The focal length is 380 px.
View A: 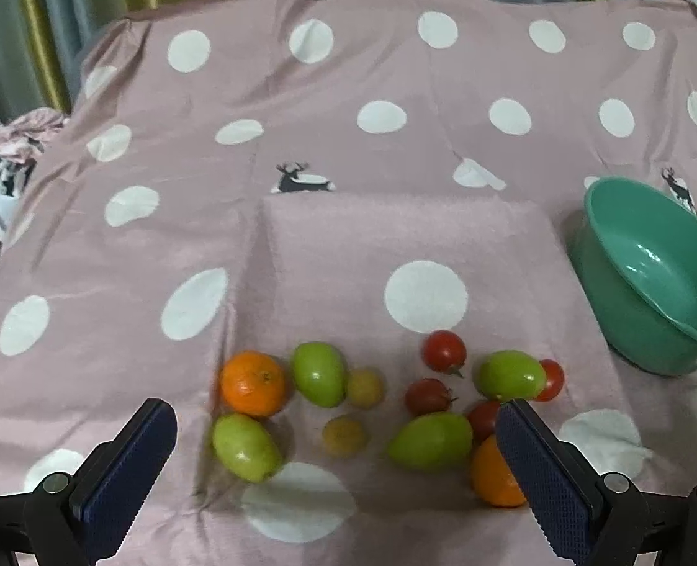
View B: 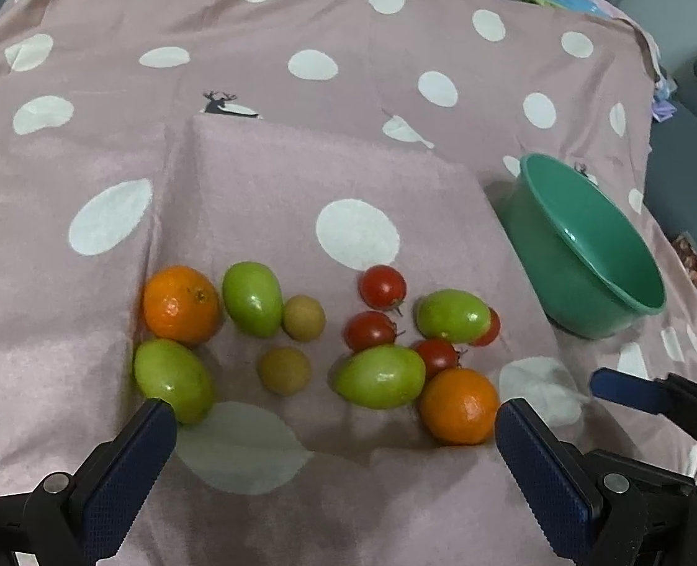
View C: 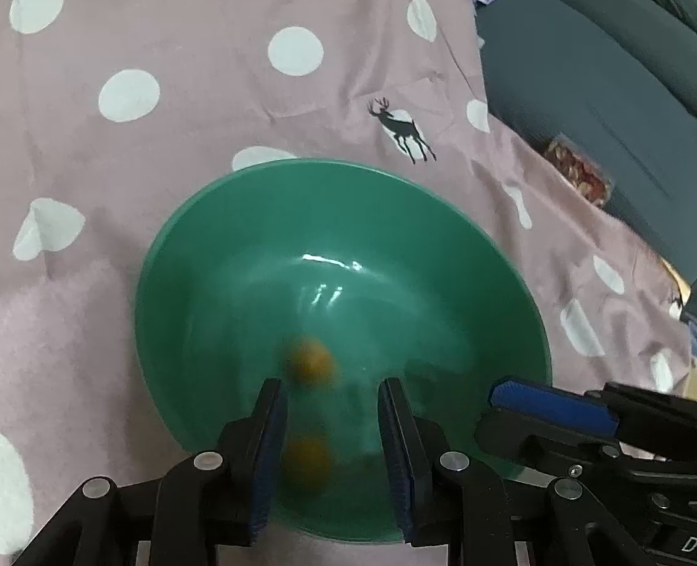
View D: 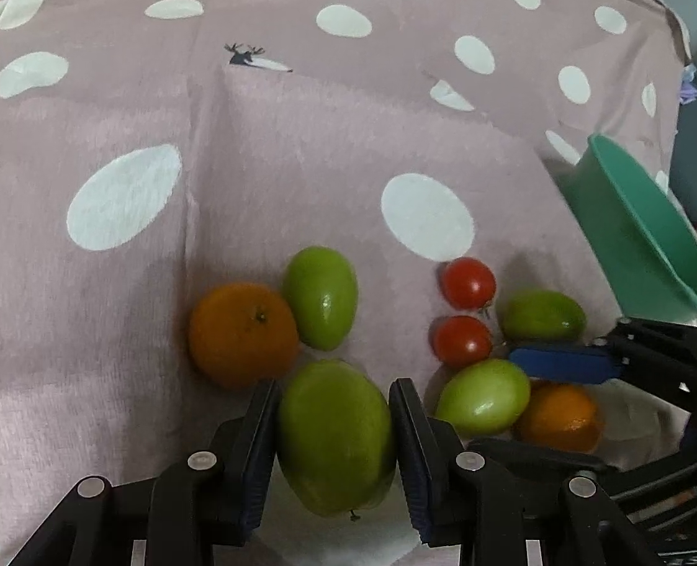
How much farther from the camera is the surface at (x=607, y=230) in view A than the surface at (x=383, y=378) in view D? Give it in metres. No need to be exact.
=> 0.16
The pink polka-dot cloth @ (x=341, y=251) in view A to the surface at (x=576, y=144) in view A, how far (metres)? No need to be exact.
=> 0.44
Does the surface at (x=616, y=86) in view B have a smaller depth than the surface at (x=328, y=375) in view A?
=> No
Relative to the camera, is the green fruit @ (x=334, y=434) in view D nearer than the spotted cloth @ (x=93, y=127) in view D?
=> Yes
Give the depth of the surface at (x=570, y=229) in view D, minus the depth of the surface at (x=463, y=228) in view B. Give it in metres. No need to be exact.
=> -0.06
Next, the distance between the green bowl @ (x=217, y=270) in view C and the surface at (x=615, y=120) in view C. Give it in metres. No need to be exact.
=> 0.68
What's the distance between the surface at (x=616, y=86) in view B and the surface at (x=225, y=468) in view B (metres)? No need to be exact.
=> 0.85
